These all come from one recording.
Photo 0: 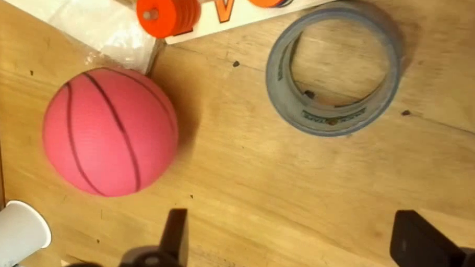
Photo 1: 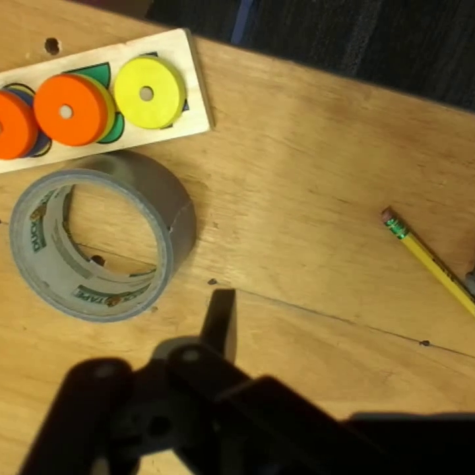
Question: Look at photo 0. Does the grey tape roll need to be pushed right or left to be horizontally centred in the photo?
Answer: left

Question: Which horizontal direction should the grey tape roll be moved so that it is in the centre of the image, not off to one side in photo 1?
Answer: right

